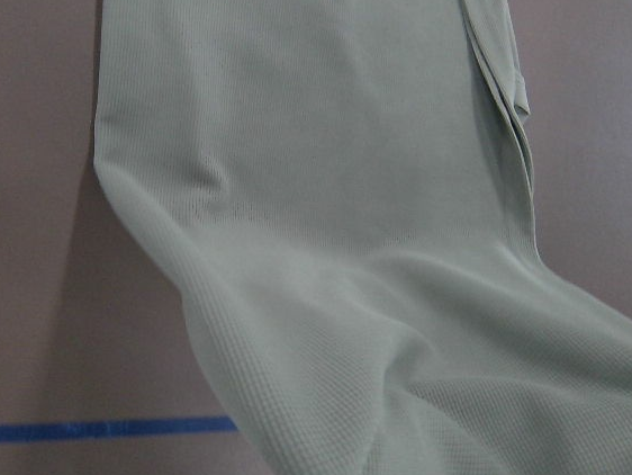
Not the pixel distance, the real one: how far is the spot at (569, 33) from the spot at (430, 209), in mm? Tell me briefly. The straight-line distance between the spot at (569, 33) and the spot at (430, 209) is 226 mm.
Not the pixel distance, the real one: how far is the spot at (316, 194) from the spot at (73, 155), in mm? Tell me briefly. The straight-line distance between the spot at (316, 194) and the spot at (73, 155) is 151 mm.
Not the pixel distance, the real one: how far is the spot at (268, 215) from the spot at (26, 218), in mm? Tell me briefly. The straight-line distance between the spot at (268, 215) and the spot at (26, 218) is 139 mm.
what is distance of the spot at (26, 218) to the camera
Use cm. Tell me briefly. Along the camera's viewing axis, the spot at (26, 218) is 28.6 cm out.
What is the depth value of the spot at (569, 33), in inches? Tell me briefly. From the lens, the spot at (569, 33) is about 18.3 in away.
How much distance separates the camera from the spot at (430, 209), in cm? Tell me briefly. In camera coordinates, the spot at (430, 209) has a depth of 38.7 cm.
